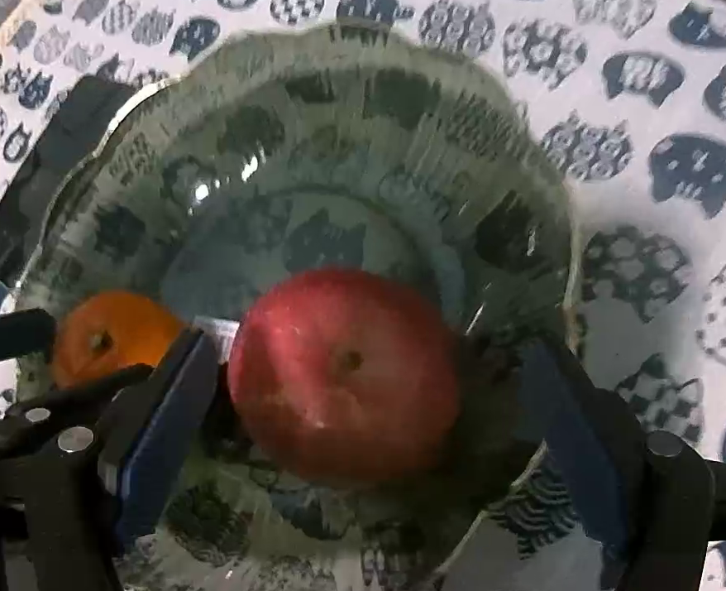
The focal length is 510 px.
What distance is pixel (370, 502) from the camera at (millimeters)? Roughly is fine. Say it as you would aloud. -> one hundred eighty-five millimetres
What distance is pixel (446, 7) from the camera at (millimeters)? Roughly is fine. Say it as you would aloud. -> two hundred twenty-nine millimetres
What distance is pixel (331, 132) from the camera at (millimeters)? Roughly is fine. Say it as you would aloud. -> two hundred forty-five millimetres
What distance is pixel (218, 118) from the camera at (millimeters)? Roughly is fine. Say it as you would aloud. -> two hundred sixty-six millimetres
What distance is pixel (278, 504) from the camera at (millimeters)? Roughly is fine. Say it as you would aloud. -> one hundred ninety-six millimetres
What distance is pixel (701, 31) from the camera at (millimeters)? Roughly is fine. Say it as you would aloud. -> one hundred seventy-five millimetres
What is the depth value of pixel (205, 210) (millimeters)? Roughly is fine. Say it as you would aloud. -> two hundred fifty-six millimetres
